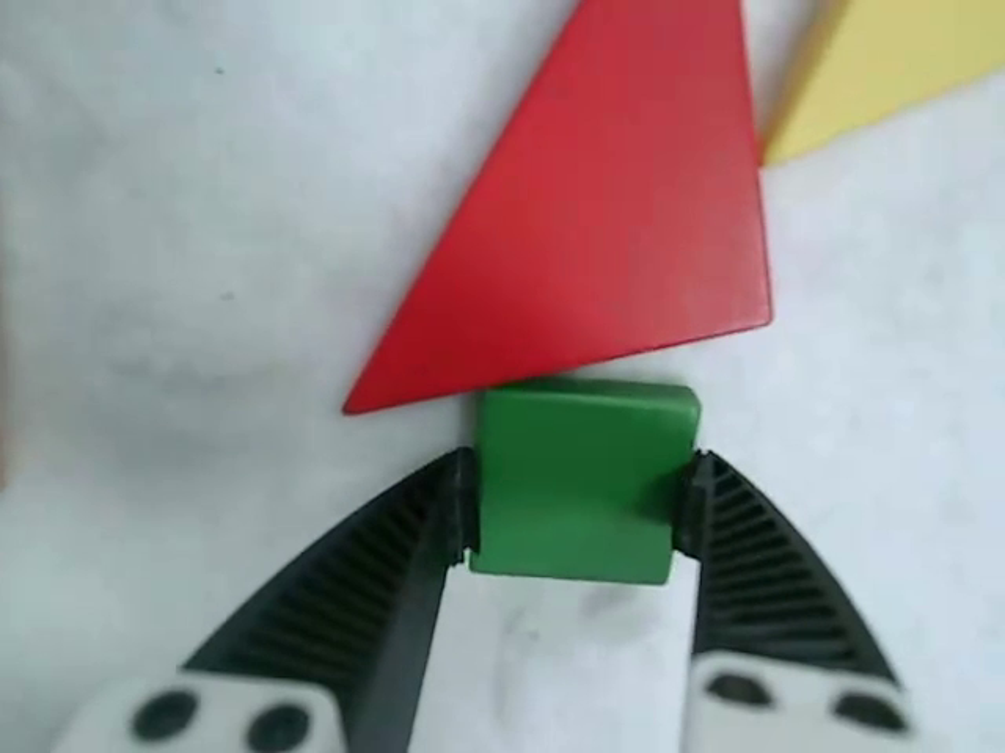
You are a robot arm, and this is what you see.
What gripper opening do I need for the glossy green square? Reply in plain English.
About 3.3 centimeters.
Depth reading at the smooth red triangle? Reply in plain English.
Its depth is about 10.3 centimeters.
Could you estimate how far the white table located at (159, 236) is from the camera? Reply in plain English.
Roughly 11.0 centimeters from the viewpoint.
